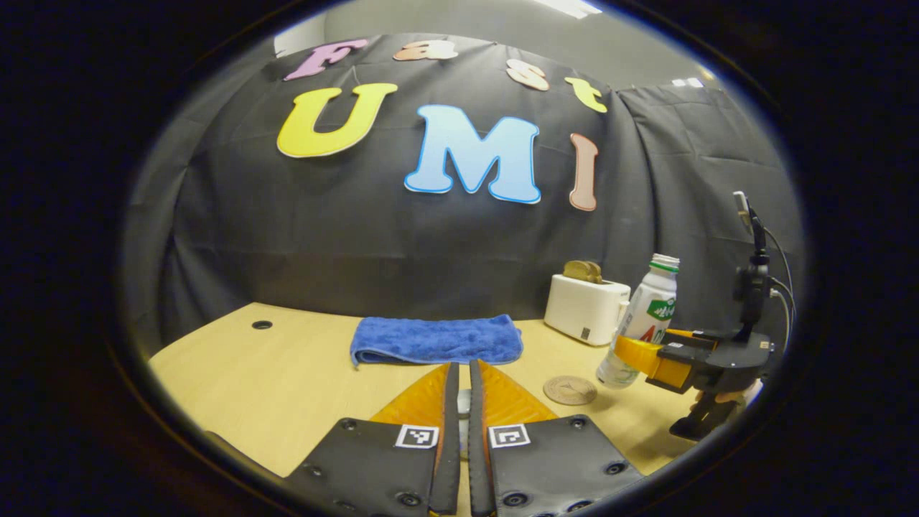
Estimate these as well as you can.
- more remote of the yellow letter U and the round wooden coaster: The yellow letter U
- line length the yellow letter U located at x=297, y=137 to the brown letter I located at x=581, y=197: 0.941 metres
